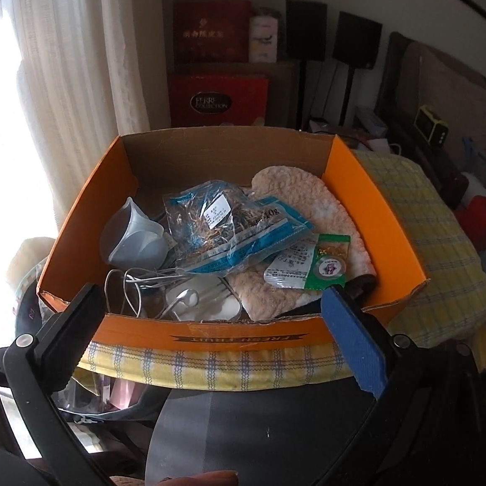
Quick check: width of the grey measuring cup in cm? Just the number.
7.4
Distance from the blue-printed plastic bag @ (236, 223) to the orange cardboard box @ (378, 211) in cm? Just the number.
14.8
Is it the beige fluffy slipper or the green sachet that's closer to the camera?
green sachet
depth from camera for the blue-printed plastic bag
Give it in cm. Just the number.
25.9
